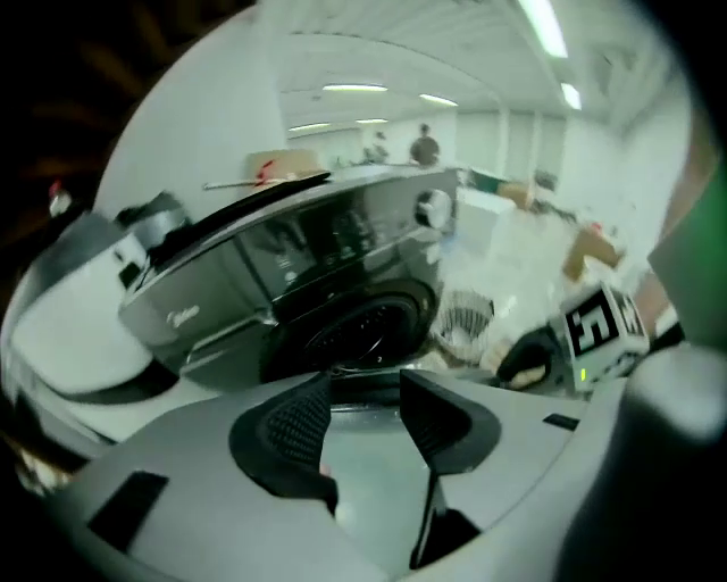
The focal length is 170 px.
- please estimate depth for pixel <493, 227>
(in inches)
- It's roughly 64.3 in from the lens.
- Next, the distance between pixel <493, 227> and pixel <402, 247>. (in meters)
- It's about 2.050 m.
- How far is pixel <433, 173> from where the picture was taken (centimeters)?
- Looks like 24.5 cm.
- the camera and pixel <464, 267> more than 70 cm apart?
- yes
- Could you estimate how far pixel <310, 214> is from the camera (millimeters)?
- It's about 180 mm away.
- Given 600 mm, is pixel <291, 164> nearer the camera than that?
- no
